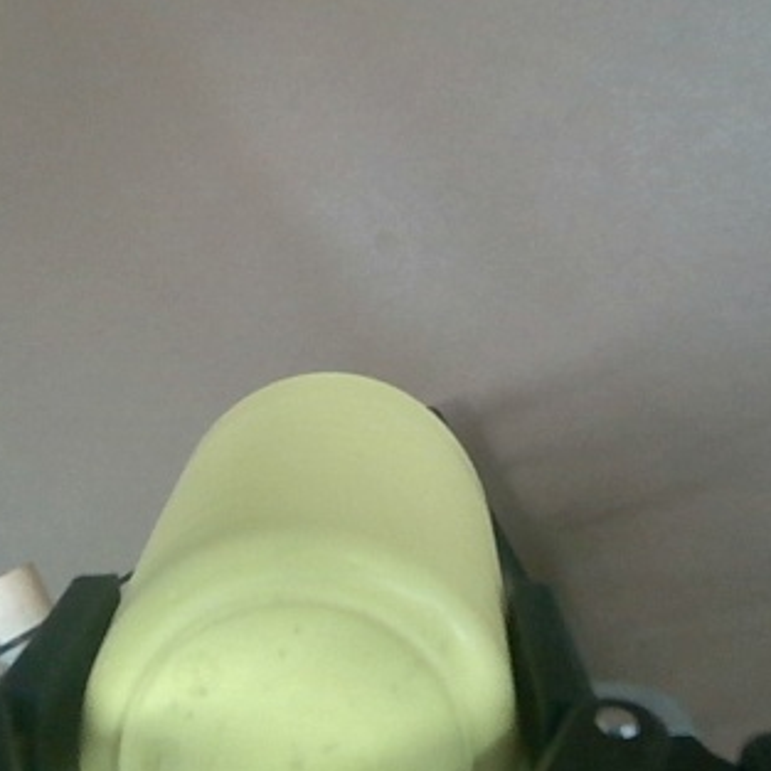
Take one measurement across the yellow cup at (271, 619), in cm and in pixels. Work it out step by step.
True size: about 5.4 cm
Endpoints: (117, 619), (501, 619)
Size in the image = 501 - 117 = 384 px
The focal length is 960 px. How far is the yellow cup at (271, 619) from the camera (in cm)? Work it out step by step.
Distance = focal length * true size / size in the image = 960 * 5.4 / 384 = 13.5 cm
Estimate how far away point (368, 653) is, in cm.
12.5
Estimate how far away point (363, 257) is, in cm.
37.1
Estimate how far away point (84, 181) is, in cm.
40.6
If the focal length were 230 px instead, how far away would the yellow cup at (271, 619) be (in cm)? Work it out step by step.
Distance = focal length * true size / size in the image = 230 * 5.4 / 384 = 3.2 cm
